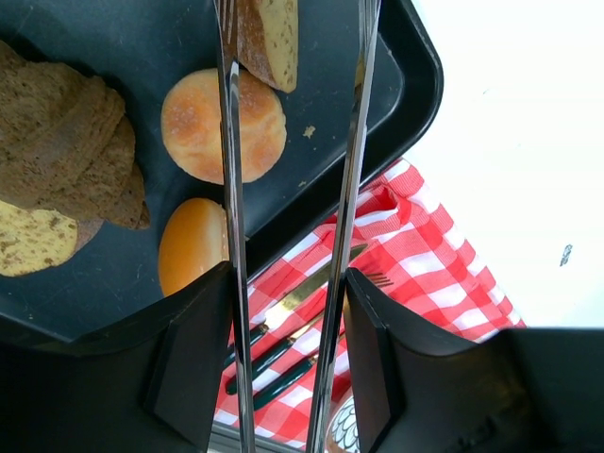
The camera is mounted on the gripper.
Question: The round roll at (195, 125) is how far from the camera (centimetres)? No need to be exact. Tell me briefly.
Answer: About 19 centimetres from the camera.

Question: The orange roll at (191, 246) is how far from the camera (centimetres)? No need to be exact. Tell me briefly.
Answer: About 22 centimetres from the camera.

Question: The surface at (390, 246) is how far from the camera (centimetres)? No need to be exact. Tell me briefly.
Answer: About 31 centimetres from the camera.

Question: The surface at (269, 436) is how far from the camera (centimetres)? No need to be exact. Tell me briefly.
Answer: About 40 centimetres from the camera.

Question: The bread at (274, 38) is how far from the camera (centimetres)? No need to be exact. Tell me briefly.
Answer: About 16 centimetres from the camera.

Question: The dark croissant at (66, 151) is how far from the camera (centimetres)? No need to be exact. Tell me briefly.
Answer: About 15 centimetres from the camera.

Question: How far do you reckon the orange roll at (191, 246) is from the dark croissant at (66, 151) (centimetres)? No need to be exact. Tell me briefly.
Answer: 8 centimetres or so.

